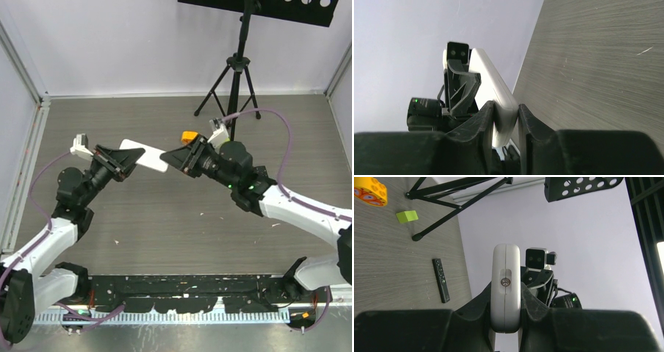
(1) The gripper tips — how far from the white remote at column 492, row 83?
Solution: ~2.4 centimeters
